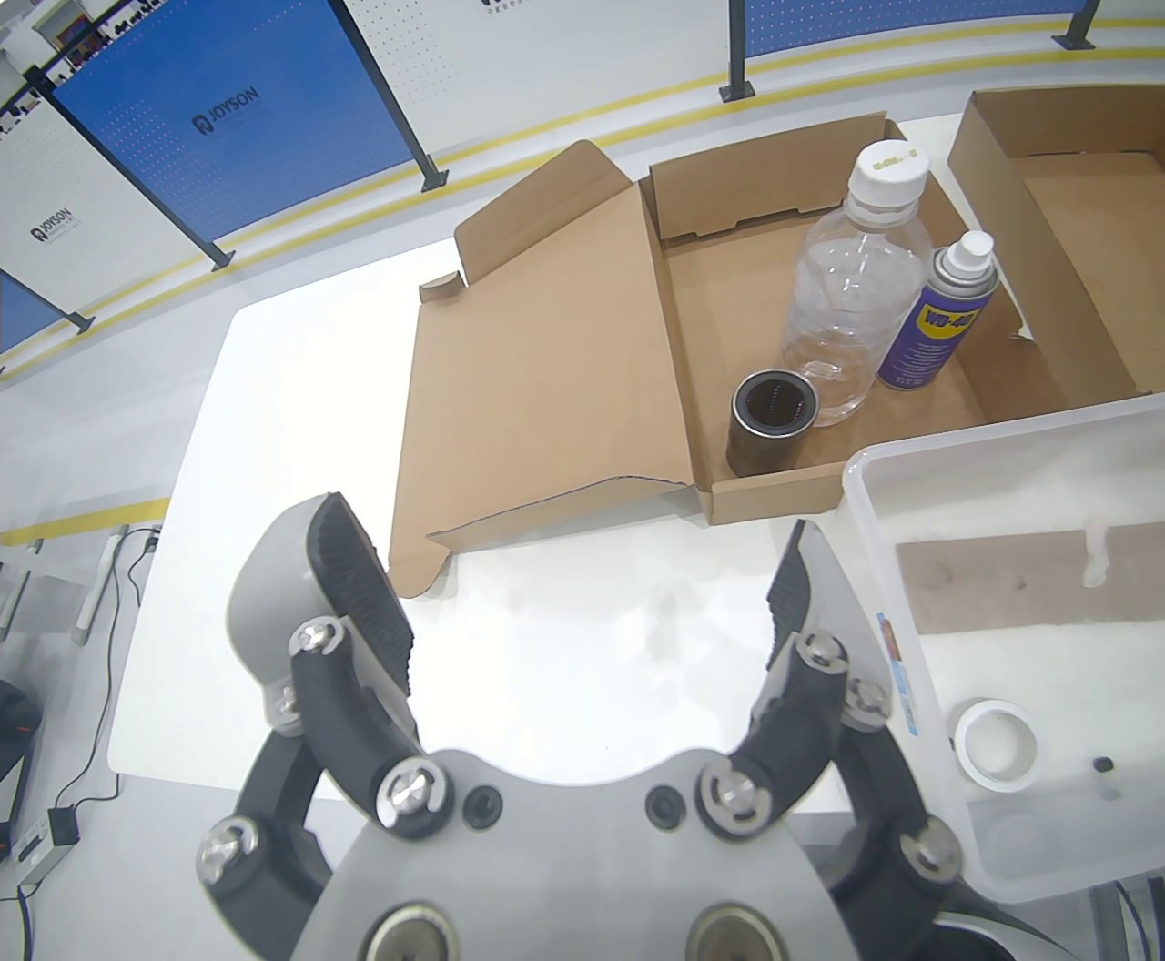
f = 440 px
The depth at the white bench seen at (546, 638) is 324 millimeters.
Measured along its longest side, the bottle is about 127 millimeters.
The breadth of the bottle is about 65 millimeters.
